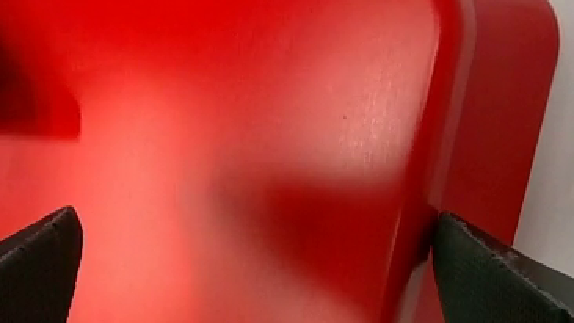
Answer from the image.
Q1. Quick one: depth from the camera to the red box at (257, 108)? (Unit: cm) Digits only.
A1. 15.4

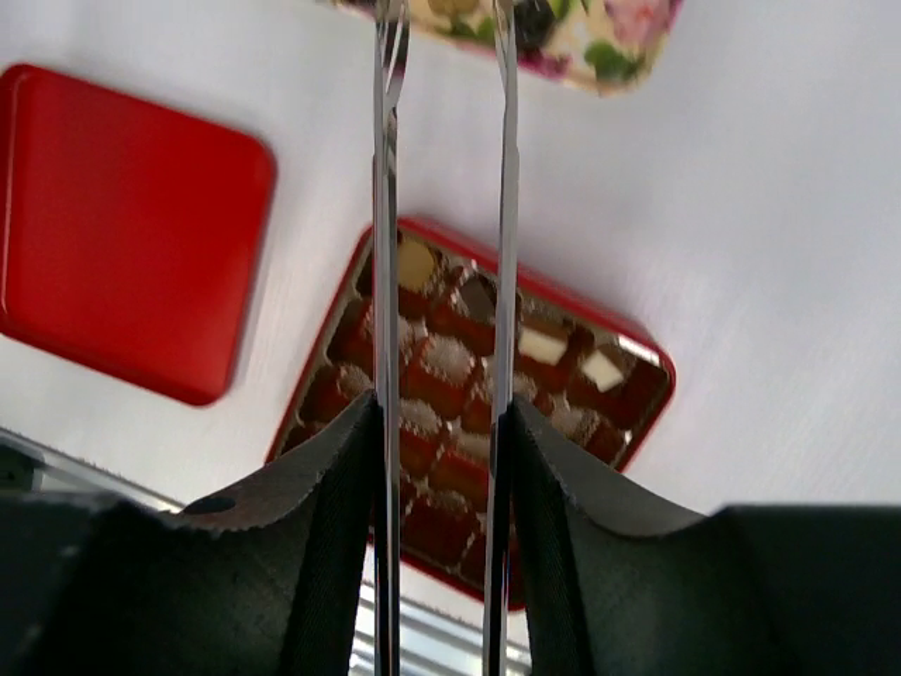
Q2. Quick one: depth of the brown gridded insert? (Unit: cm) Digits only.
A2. 31.3

